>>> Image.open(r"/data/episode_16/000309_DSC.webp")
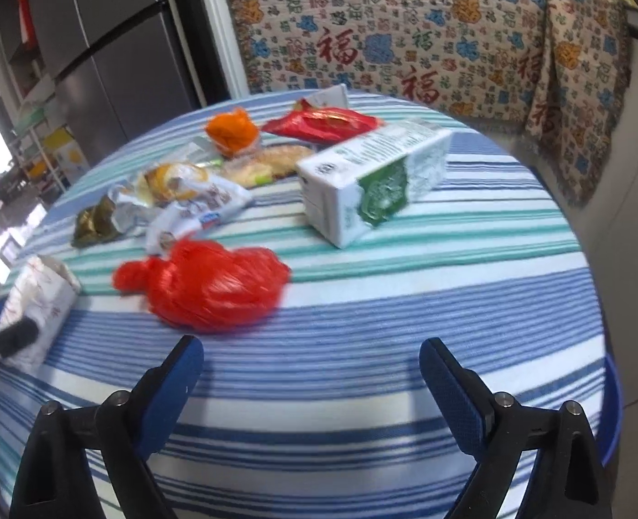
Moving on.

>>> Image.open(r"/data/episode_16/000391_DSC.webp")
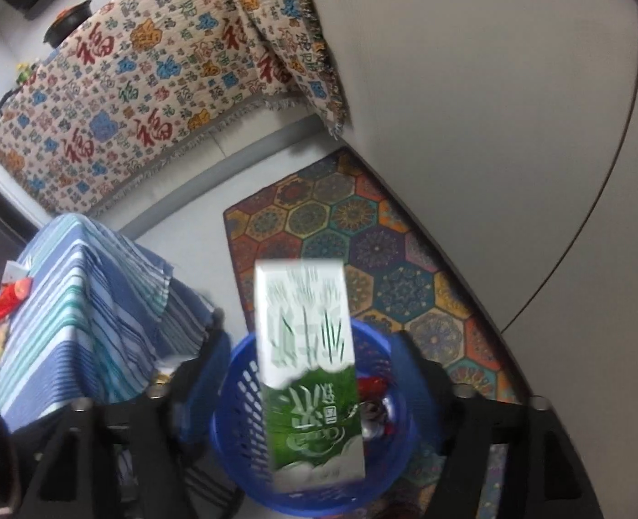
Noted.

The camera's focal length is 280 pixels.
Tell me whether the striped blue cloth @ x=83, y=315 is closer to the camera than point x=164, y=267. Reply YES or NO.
YES

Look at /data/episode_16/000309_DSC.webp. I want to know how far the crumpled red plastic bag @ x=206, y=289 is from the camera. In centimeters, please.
12.3 centimeters

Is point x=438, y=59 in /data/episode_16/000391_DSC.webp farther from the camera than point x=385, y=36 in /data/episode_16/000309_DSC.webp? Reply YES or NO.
NO

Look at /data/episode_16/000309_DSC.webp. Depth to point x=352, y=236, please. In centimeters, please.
17.3 centimeters

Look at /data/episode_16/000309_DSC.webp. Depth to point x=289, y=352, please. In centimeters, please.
13.5 centimeters

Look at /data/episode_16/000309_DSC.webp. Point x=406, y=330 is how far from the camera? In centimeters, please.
13.6 centimeters

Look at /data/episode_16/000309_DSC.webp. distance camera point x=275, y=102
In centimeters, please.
39.1 centimeters

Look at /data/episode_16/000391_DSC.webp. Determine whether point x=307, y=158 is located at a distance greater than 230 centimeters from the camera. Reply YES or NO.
NO

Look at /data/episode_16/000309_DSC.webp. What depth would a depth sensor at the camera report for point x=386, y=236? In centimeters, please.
17.9 centimeters

